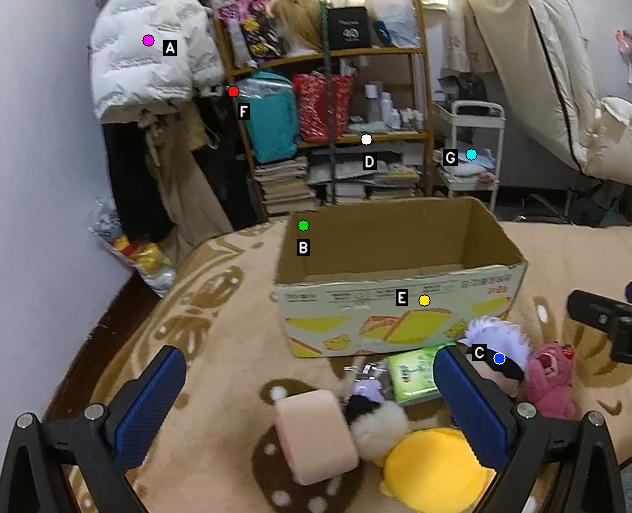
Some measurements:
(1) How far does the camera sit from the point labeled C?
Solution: 213 mm
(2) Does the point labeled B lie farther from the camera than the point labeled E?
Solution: yes
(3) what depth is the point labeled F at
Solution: 828 mm
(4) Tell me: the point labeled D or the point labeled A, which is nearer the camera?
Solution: the point labeled A
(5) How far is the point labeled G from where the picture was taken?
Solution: 912 mm
